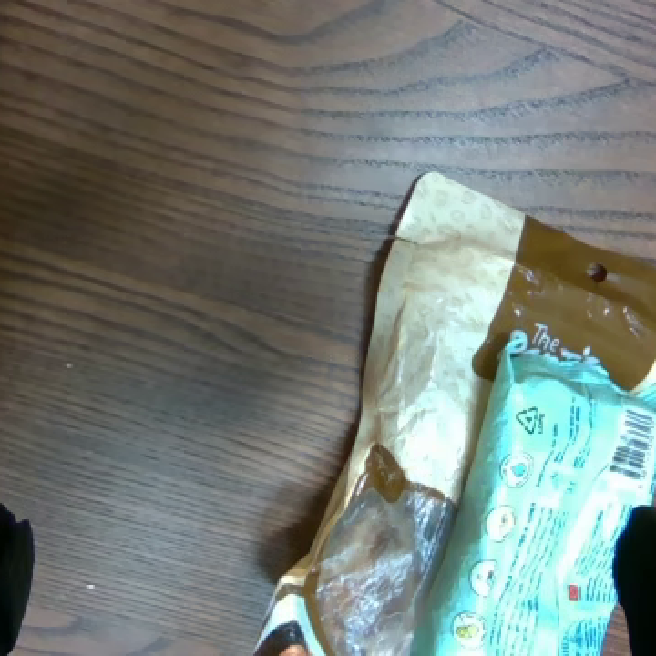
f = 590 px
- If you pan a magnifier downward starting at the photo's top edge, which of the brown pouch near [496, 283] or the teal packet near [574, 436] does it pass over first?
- the brown pouch
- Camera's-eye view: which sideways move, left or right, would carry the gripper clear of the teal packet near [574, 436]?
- left
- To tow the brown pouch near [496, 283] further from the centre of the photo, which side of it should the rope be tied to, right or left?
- right
